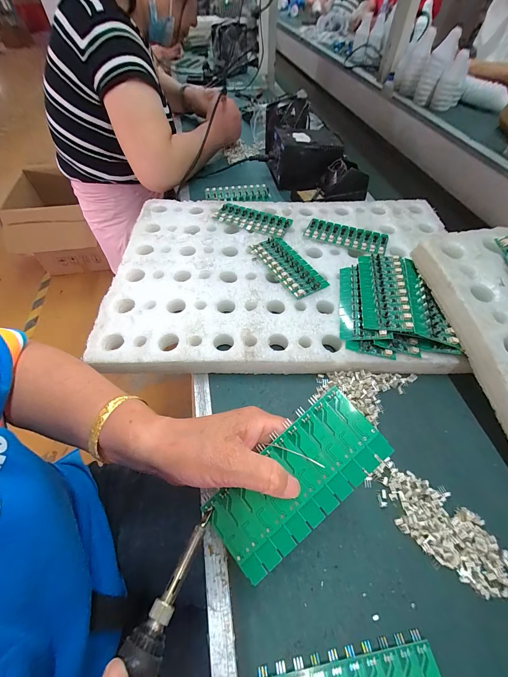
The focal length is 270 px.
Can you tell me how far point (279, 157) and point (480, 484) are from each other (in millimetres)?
677

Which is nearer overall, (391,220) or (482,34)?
(391,220)

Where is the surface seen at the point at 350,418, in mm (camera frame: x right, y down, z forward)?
(76, 62, 211)

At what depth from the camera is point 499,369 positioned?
0.282 meters

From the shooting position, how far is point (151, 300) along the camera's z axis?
387mm

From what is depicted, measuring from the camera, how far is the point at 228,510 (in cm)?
20.4

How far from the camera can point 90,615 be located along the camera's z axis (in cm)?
25.6

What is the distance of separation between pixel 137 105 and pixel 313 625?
0.821 meters

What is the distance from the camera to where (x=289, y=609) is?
231 mm

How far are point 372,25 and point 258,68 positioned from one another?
2.676 ft

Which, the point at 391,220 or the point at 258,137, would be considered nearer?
the point at 391,220

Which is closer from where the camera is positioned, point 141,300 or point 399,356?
point 399,356

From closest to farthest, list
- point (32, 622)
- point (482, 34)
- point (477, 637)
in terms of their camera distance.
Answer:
point (32, 622), point (477, 637), point (482, 34)

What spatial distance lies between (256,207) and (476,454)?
50.7 centimetres

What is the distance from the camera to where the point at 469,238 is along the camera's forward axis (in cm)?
36.7

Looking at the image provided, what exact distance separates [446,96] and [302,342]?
122.6 cm

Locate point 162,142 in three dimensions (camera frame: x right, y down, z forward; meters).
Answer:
(-0.211, -0.457, 0.634)

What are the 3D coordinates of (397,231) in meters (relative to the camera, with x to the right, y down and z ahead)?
(0.259, -0.193, 0.485)

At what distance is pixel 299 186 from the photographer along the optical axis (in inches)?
24.31

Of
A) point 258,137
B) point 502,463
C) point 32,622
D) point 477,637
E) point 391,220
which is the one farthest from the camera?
point 258,137

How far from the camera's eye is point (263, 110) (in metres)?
0.791

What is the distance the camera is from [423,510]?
26.5 cm

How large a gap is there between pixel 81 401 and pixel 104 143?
69.9cm
